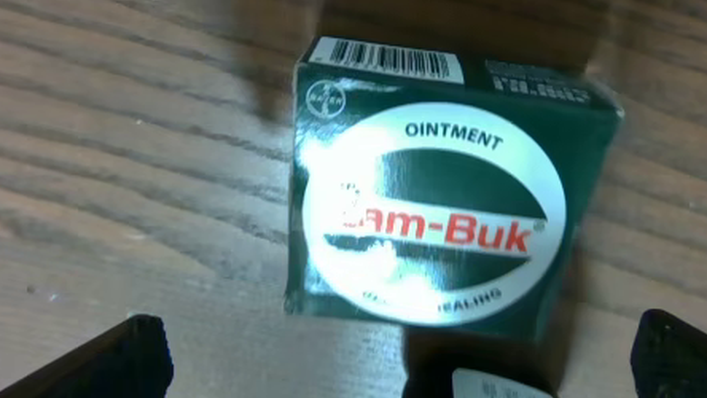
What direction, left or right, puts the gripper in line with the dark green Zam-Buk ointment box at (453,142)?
Going by the photo, right.
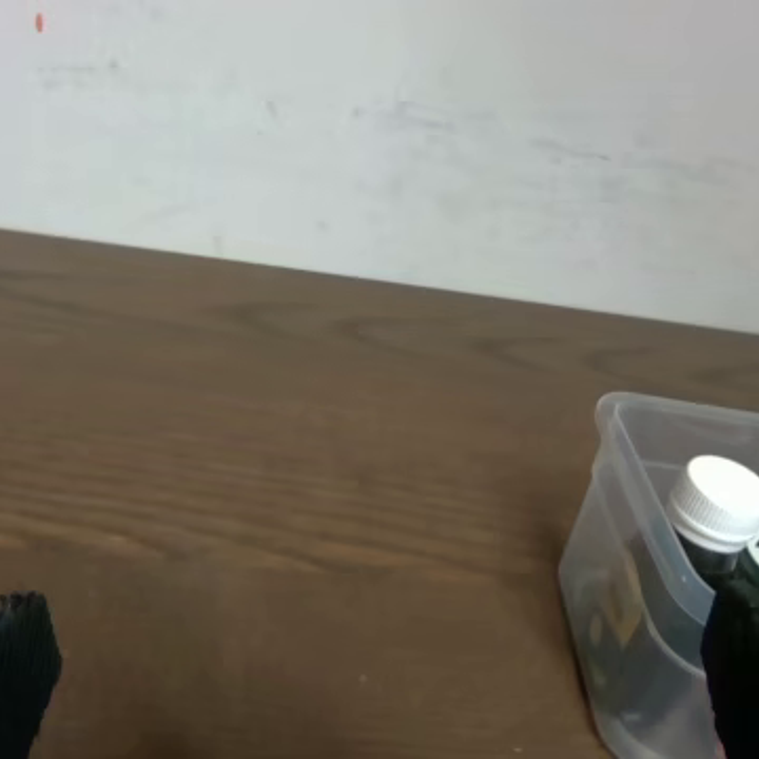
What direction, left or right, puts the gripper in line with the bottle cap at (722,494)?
Going by the photo, right.
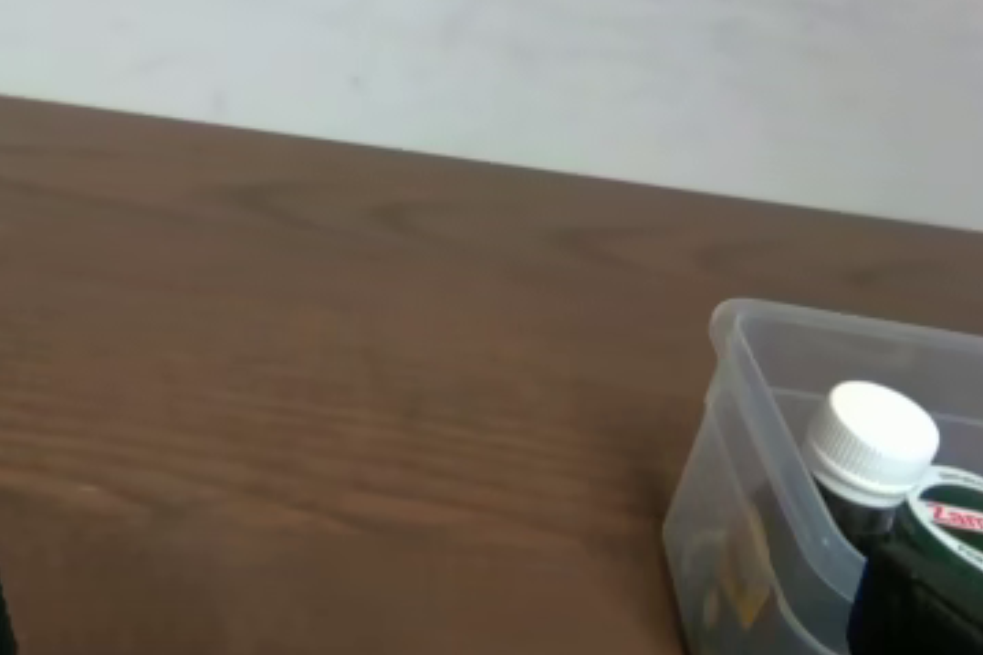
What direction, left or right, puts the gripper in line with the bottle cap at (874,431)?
Going by the photo, right.
